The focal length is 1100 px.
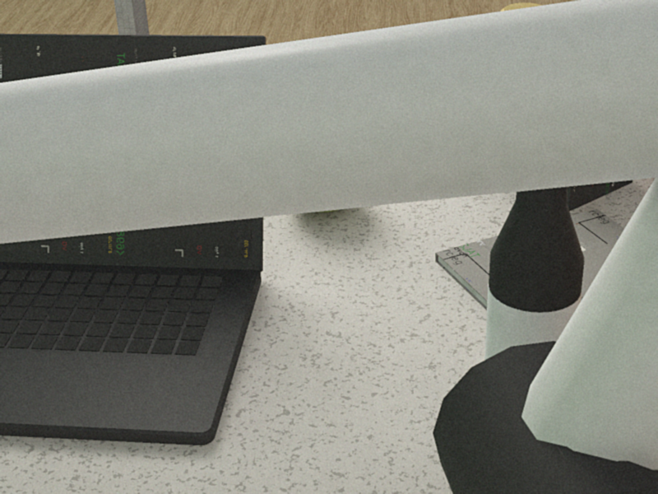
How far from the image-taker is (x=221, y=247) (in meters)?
0.942

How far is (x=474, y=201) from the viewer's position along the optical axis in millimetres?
1059

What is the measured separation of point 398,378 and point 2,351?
1.008ft

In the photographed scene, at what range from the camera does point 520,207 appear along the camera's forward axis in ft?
2.224

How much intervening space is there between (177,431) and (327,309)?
0.195 m

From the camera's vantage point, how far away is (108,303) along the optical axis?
2.957 ft

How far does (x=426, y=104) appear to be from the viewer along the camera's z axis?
45.3 cm

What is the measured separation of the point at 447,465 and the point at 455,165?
17.6cm

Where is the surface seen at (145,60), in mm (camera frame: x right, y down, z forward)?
(-156, -159, 935)

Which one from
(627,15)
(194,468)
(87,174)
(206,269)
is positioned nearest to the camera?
(627,15)

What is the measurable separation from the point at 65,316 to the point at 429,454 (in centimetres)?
32.5

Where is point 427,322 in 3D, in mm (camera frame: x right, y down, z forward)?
(79, 61, 886)

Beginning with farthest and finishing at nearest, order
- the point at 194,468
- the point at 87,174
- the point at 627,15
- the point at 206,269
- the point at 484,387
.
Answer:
the point at 206,269 → the point at 194,468 → the point at 484,387 → the point at 87,174 → the point at 627,15

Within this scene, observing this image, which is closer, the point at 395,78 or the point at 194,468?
the point at 395,78

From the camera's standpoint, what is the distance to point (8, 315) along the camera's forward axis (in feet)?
2.921

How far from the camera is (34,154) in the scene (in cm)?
49.9

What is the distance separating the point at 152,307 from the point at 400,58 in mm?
484

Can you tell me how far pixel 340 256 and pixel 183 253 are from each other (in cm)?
14.1

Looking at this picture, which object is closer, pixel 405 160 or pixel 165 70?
pixel 405 160

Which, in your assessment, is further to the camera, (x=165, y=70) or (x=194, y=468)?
(x=194, y=468)

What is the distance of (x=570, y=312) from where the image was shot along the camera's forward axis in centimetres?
70.0

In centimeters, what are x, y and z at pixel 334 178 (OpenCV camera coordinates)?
(0.2, -3.0, 47.5)

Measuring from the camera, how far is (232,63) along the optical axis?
487 mm
